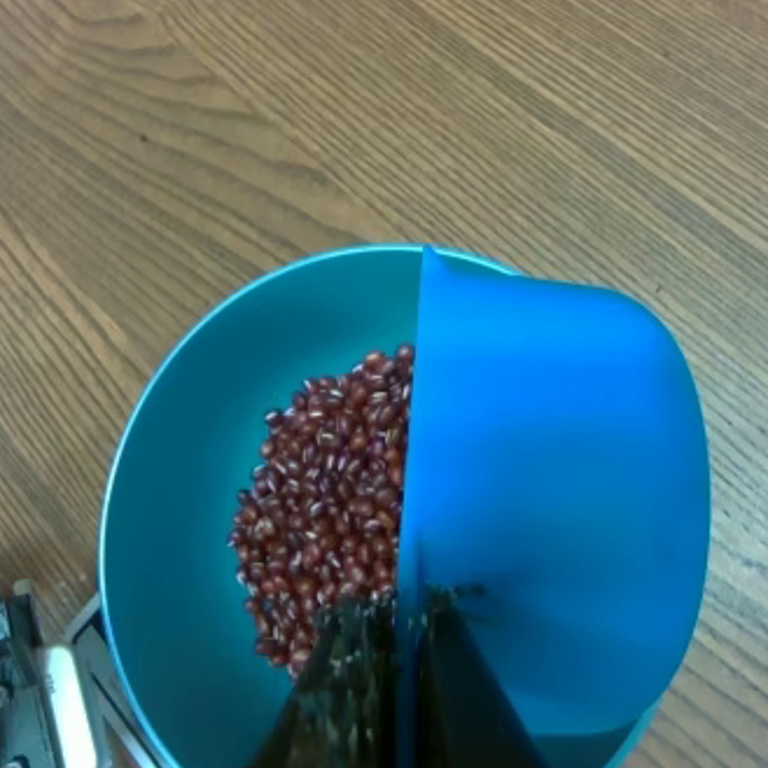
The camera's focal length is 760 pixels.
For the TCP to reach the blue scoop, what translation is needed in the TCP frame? 1.8 cm right, 1.2 cm up and 1.0 cm forward, relative to the hand.
